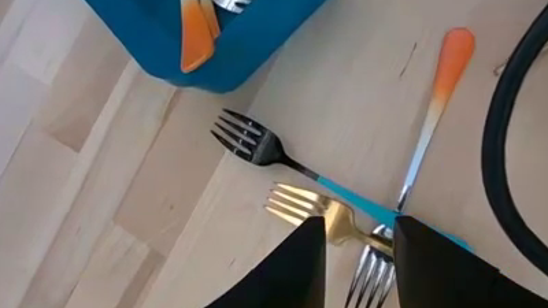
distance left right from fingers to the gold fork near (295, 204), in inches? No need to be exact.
left by 1
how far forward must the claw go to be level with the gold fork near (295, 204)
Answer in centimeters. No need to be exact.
14
